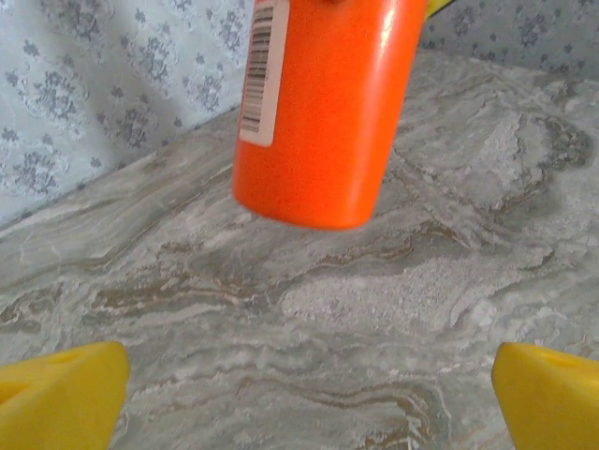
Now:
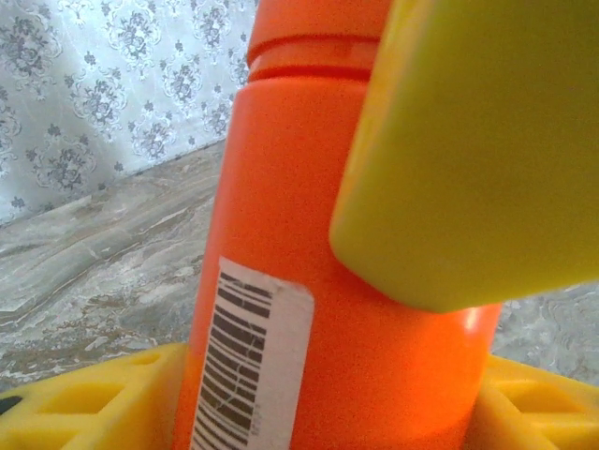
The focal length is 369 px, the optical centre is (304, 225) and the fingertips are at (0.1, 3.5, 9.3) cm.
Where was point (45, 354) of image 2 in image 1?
[129, 293]
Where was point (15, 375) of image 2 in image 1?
[108, 309]
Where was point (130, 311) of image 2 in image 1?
[196, 255]
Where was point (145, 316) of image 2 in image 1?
[209, 260]
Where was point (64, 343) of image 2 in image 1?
[143, 284]
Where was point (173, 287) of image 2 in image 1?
[233, 233]
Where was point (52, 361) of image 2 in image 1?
[136, 298]
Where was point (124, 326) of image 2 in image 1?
[192, 269]
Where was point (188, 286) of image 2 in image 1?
[247, 231]
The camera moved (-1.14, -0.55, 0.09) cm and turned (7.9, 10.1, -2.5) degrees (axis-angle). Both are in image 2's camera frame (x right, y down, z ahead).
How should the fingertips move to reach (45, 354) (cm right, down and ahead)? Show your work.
Match in image 1: (129, 293)
Lens distortion: small, but the shift is too small to rely on once the turn is undone
Estimated depth: about 26.7 cm
Right of the camera: about -19.0 cm
Down from the camera: about 9.5 cm
Offset = (right, down, depth) - fingertips = (-19.0, 9.5, 26.7) - (0.1, 3.5, 9.3) = (-19.1, 6.0, 17.4) cm
Between the fingers? no
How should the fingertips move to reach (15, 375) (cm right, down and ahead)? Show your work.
Match in image 1: (108, 309)
Lens distortion: small, but the shift is too small to rely on once the turn is undone
Estimated depth: about 25.3 cm
Right of the camera: about -20.1 cm
Down from the camera: about 10.4 cm
Offset = (right, down, depth) - fingertips = (-20.1, 10.4, 25.3) - (0.1, 3.5, 9.3) = (-20.2, 6.9, 16.0) cm
Between the fingers? no
